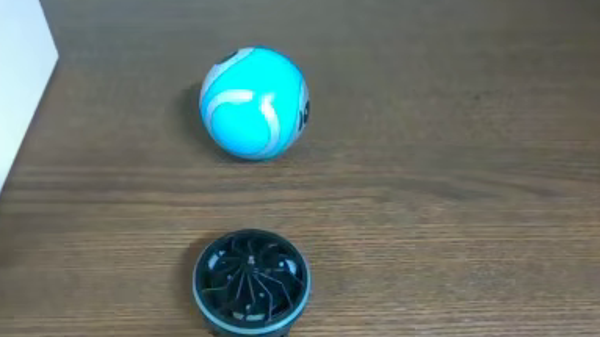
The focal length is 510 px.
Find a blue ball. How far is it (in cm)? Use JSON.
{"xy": [256, 94], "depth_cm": 25.6}
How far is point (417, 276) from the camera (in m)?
0.255
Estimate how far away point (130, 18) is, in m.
0.387
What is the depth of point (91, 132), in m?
0.313
